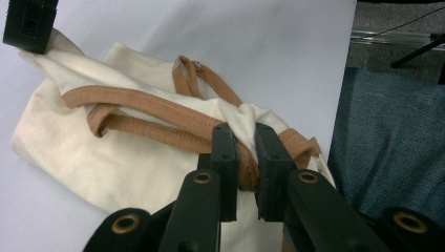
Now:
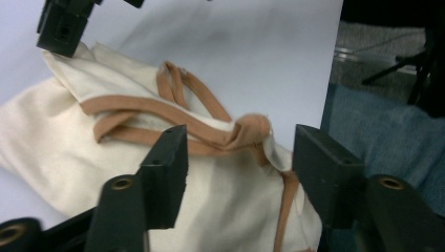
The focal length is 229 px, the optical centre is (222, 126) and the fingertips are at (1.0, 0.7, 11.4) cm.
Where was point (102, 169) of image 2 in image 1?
[119, 164]
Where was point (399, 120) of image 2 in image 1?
[427, 101]
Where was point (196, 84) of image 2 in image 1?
[210, 76]
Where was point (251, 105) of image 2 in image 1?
[266, 93]
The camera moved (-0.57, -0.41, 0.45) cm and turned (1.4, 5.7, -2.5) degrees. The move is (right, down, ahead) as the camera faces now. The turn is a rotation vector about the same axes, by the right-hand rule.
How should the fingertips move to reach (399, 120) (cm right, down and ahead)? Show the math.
In image 1: (427, 101)
Lens distortion: small
Corrected for the turn = (427, 101) rotated by (-1.4, -5.7, 2.5) degrees = (390, 116)
Shift in x = 390 − 399 = -9 px, too small to triangulate
Depth ≈ 23.5 cm
Right of the camera ≈ 18.5 cm
Down from the camera ≈ -0.7 cm
From the fingertips = (right, down, depth) − fingertips = (18.5, -0.7, 23.5) − (1.0, 0.7, 11.4) = (17.5, -1.4, 12.1) cm
Between the fingers? no
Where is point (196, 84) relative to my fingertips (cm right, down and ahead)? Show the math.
In image 1: (210, 76)
Lens distortion: small
Corrected for the turn = (210, 76) rotated by (-1.4, -5.7, 2.5) degrees = (189, 80)
Shift in x = 189 − 196 = -7 px, too small to triangulate
Depth ≈ 19.3 cm
Right of the camera = (x − centre x) × depth / focal length = (196 − 222) × 19.3 / 229 = -2.2 cm
Down from the camera = (y − centre y) × depth / focal length = (84 − 126) × 19.3 / 229 = -3.5 cm
From the fingertips = (right, down, depth) − fingertips = (-2.2, -3.5, 19.3) − (1.0, 0.7, 11.4) = (-3.2, -4.2, 7.9) cm
Between the fingers? no
